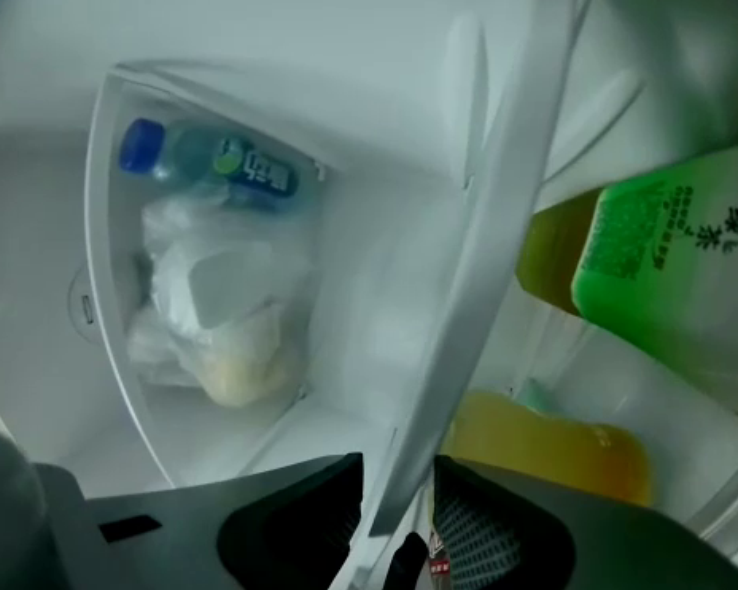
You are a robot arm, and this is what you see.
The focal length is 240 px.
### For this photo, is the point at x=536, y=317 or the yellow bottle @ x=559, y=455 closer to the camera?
The yellow bottle @ x=559, y=455.

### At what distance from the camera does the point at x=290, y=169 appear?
~26.9 centimeters.

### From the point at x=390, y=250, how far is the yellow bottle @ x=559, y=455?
~29.0 centimeters.

